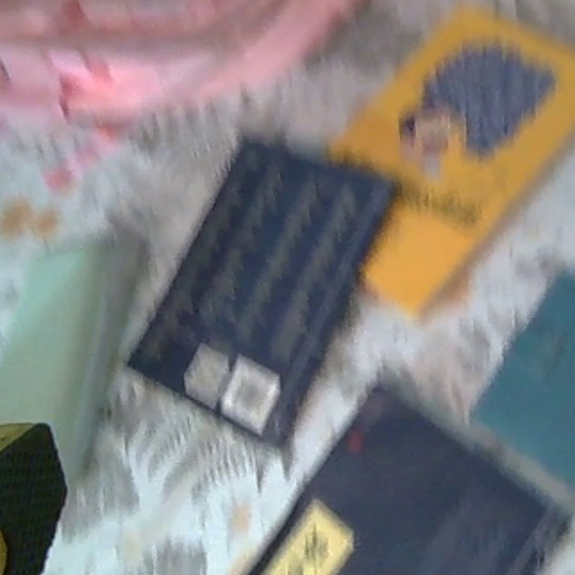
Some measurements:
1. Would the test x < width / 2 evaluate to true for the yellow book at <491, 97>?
no
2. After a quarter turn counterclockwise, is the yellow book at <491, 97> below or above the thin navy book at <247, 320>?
above
